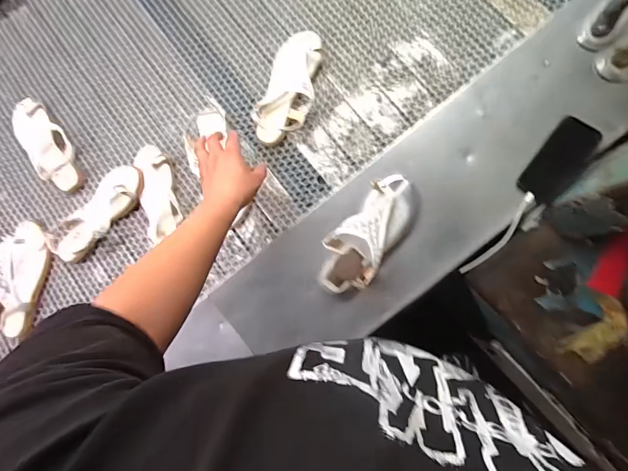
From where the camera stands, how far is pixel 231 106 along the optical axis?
0.758 meters

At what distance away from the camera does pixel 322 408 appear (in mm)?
204

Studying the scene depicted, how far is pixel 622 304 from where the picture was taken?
62.0cm

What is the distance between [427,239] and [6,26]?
1.043m

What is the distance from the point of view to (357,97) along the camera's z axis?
723mm

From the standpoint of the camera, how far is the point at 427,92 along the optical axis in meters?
0.704

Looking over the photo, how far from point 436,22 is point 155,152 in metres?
0.616

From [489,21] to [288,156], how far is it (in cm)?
46.3

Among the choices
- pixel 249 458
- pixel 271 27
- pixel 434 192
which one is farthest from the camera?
pixel 271 27

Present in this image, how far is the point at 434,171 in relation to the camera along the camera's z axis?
0.659m

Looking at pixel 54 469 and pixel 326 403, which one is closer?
pixel 54 469

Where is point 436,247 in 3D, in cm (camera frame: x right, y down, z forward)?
(22.1, 2.1, 66.1)

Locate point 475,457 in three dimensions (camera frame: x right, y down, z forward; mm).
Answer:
(104, 143, 237)

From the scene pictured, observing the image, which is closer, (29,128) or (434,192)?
(434,192)

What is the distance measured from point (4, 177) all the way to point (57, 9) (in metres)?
0.399

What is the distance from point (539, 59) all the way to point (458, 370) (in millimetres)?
599

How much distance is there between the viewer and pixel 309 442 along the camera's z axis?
0.177 m

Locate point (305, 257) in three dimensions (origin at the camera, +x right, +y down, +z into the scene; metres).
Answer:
(-0.016, 0.041, 0.672)

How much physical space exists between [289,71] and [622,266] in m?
0.683

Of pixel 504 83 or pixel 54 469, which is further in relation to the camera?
pixel 504 83

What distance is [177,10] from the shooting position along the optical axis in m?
0.797

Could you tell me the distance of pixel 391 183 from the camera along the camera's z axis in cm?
65.1

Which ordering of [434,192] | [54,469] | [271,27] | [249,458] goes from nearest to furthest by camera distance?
[54,469] → [249,458] → [434,192] → [271,27]
